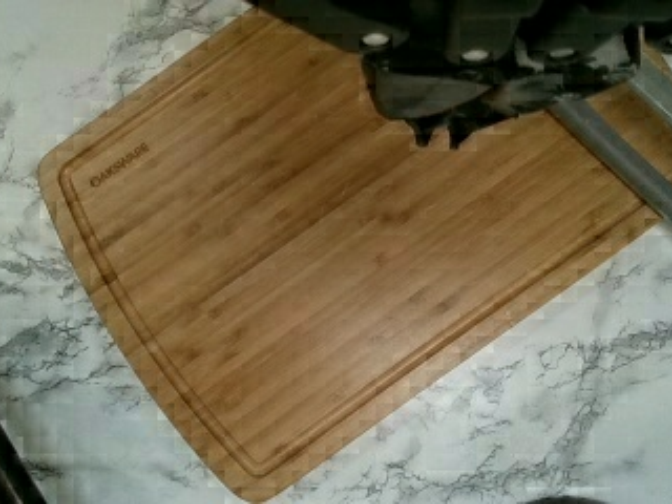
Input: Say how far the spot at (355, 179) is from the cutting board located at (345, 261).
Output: 0.058 metres.
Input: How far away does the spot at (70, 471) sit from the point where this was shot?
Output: 0.455 metres.
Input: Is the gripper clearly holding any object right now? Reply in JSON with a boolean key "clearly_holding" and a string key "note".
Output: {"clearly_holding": false, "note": "No object is clearly visible in the gripper's grasp."}
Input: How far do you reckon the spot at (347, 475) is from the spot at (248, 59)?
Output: 0.304 metres.
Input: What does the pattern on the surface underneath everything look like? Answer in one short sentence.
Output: It has a marble-like pattern, white with dark grey veins.
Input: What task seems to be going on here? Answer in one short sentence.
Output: It's not clear from this one photo, but the gripper is positioned over a wooden board on a tabletop.
